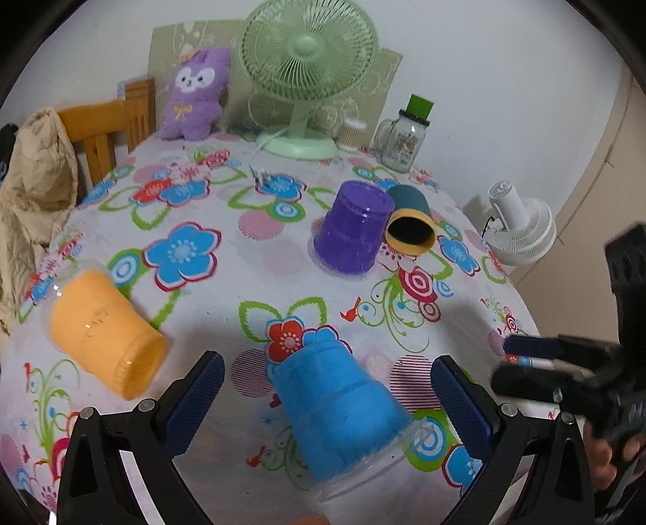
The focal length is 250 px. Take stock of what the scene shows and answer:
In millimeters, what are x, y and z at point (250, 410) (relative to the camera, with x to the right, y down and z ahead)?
(-52, 89, 150)

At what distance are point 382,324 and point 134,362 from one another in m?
0.204

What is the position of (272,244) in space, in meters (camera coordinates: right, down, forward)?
(-0.056, -0.040, 0.258)

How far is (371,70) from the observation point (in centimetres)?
42.1

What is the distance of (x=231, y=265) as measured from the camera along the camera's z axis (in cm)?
22.6

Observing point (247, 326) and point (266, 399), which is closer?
point (266, 399)

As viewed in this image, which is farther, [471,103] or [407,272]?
[471,103]

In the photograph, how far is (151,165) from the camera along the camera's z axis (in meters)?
0.313

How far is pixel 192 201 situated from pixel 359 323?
25.1 centimetres

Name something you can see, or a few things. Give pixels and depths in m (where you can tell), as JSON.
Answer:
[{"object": "wooden chair", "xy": [105, 129]}, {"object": "green lid", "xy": [420, 106], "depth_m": 0.399}, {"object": "purple plush toy", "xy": [194, 93], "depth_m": 0.330}, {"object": "purple plastic cup", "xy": [351, 230], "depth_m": 0.216}, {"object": "orange plastic cup", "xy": [105, 335]}, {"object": "beige jacket", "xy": [28, 182]}]

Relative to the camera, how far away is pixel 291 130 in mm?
431

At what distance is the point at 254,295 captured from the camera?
212mm

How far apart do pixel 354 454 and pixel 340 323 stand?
0.426 feet

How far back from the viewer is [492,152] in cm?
61.0

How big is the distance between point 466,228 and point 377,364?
0.371 m

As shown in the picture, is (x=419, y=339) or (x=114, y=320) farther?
(x=419, y=339)

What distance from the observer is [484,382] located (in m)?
0.207

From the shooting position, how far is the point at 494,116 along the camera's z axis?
1.654ft
